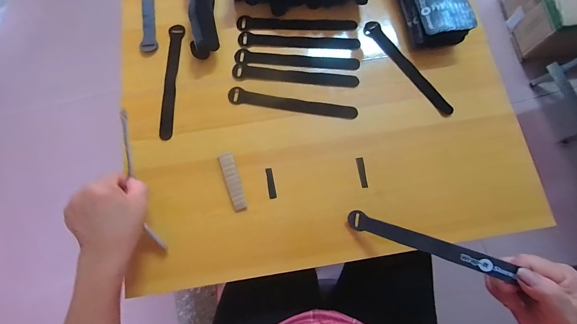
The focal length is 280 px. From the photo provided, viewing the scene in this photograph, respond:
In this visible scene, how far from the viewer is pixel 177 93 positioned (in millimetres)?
433

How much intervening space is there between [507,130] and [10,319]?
1383mm

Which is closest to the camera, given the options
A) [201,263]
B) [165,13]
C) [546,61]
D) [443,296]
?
[201,263]

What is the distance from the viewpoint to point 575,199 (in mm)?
1010

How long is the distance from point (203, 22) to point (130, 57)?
0.130m

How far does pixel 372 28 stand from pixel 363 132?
0.188 meters

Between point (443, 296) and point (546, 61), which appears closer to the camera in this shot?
point (443, 296)

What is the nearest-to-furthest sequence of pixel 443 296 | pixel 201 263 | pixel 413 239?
pixel 413 239 → pixel 201 263 → pixel 443 296

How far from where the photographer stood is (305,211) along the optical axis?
1.312 ft

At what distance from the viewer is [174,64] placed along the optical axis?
1.452ft

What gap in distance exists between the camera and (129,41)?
447mm

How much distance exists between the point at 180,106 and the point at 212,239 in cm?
20.6

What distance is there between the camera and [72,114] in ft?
3.864

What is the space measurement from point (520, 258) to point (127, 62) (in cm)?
57.9

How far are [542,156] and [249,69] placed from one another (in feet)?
3.773

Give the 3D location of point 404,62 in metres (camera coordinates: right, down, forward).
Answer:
(0.184, -0.158, 0.443)

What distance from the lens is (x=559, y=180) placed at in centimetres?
102.5

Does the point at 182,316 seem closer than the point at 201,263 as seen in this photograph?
No

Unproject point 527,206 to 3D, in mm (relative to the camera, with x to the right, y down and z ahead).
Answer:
(338, 63, 395)

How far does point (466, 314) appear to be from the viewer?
1.986 feet

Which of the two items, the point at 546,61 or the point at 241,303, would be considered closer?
the point at 241,303

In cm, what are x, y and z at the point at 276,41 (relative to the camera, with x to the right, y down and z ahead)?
(-1.9, -19.9, 46.2)

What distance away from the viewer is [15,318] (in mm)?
883
